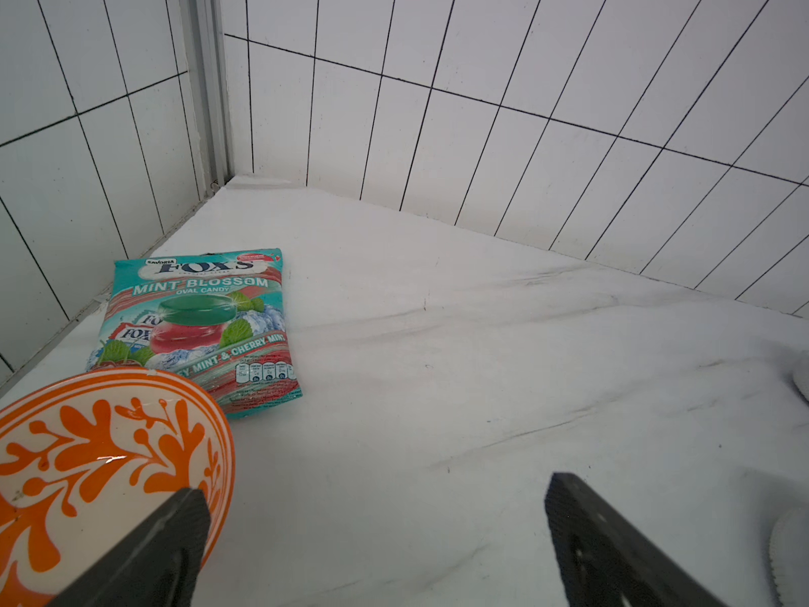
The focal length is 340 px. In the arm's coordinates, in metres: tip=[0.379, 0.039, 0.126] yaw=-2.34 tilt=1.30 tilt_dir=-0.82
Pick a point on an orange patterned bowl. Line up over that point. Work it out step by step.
Orange patterned bowl: pixel (51, 479)
Where the gripper would land: (315, 584)
Gap right in the picture ~ -0.126 m
Gap up in the picture ~ 0.028 m
Picture right, in the arm's axes = (cos(yaw), sin(yaw)) = (cos(-2.34), sin(-2.34)) = (-0.696, -0.718)
Picture up, in the arm's axes = (-sin(yaw), cos(yaw)) = (0.718, -0.696)
Move = gap right * picture right + gap up * picture up = -0.126 * (-0.696, -0.718) + 0.028 * (0.718, -0.696) = (0.108, 0.071) m
Target = tip + move = (0.379, 0.039) + (0.108, 0.071) = (0.487, 0.110) m
Length of the move = sqrt(0.108**2 + 0.071**2) = 0.129 m
Lined up before moving (within 0.02 m)? 0.129 >= 0.02, so no
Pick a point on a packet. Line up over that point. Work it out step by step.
Packet: pixel (193, 319)
Where the gripper would land: (315, 584)
Gap right in the picture ~ -0.100 m
Gap up in the picture ~ 0.132 m
Picture right, in the arm's axes = (cos(yaw), sin(yaw)) = (cos(-2.34), sin(-2.34)) = (-0.696, -0.718)
Picture up, in the arm's axes = (-sin(yaw), cos(yaw)) = (0.718, -0.696)
Move = gap right * picture right + gap up * picture up = -0.100 * (-0.696, -0.718) + 0.132 * (0.718, -0.696) = (0.164, -0.020) m
Target = tip + move = (0.379, 0.039) + (0.164, -0.020) = (0.543, 0.019) m
Length of the move = sqrt(0.164**2 + (-0.020)**2) = 0.165 m
Lined up before moving (within 0.02 m)? 0.165 >= 0.02, so no
